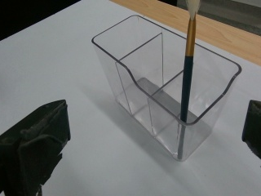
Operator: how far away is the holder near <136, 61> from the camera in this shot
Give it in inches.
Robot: About 7.0 inches.
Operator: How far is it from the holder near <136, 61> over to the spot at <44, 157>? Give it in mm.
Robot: About 130 millimetres.
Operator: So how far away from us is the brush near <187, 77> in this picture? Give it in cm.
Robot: About 15.4 centimetres.
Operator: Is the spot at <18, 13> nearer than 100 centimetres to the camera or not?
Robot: Yes.
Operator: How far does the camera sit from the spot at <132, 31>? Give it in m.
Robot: About 0.204 metres.
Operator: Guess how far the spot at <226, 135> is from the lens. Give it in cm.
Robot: About 20.1 centimetres.
